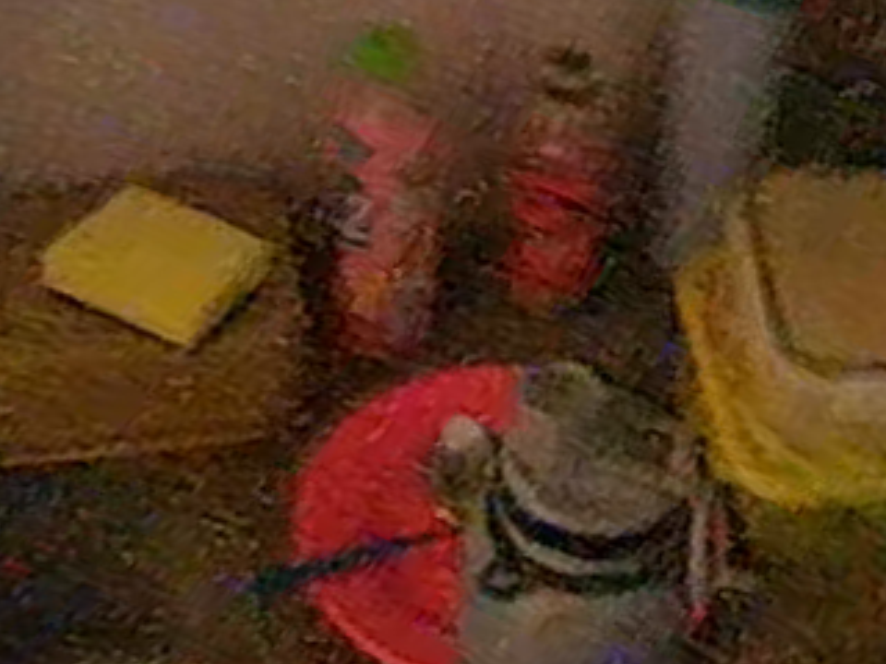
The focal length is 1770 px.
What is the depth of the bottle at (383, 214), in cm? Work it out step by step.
Opposite edges: (391, 26), (387, 359)
Actual size ≈ 18.7 cm
Apparent size = sqrt((391 - 387)^2 + (359 - 26)^2) = 333 px
Distance = focal length * actual size / apparent size = 1770 * 18.7 / 333 = 99.4 cm
